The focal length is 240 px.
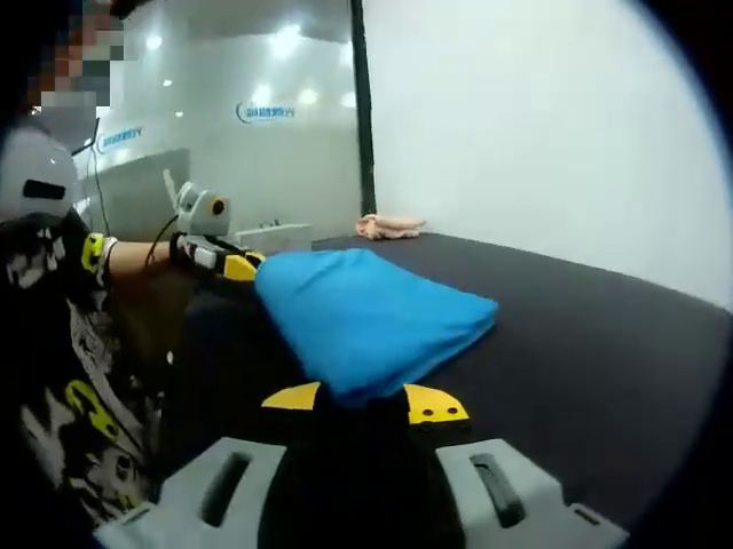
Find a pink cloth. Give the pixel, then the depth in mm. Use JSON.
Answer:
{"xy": [389, 225], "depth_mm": 686}

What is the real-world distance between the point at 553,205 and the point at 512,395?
0.511m

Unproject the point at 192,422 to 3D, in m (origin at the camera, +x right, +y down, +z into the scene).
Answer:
(-0.101, 0.088, 0.095)

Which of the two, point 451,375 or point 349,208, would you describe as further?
point 349,208

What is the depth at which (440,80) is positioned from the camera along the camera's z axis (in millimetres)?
567

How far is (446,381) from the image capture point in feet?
0.455

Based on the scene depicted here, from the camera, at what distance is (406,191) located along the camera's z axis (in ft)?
2.821

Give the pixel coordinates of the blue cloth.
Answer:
[367,315]

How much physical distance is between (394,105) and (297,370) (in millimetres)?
982

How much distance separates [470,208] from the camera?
2.098 feet

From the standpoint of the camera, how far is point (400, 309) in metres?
0.183

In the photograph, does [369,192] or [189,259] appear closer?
[189,259]

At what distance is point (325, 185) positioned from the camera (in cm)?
96.2

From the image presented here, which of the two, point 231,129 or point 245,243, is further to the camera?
point 231,129

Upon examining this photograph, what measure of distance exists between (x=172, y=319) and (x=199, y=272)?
28.55 inches

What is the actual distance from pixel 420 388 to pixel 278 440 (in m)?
0.067

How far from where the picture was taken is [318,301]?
18.3cm

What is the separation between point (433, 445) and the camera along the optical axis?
0.196 ft

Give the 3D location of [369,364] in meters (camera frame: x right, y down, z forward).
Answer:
(0.002, 0.050, 0.129)
